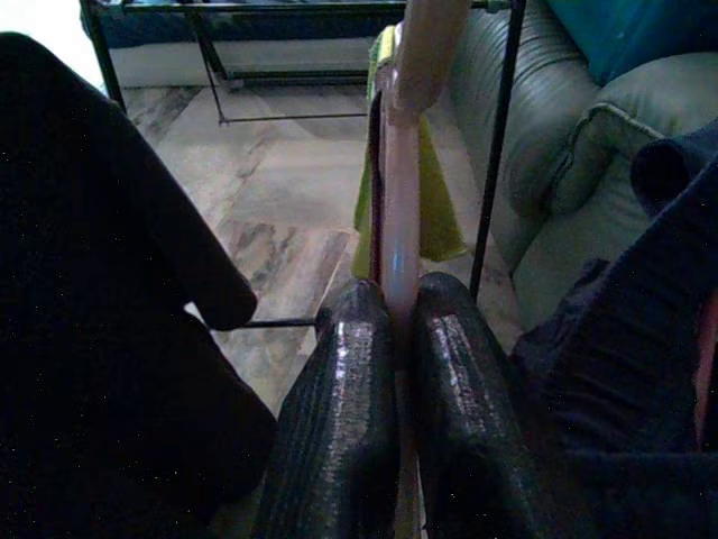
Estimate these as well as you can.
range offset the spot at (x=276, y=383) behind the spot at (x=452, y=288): 77 centimetres
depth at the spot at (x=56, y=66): 28 centimetres
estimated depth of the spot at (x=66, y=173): 29 centimetres
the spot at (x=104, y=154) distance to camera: 33 centimetres
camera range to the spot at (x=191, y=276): 44 centimetres
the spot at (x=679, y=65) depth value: 48 centimetres
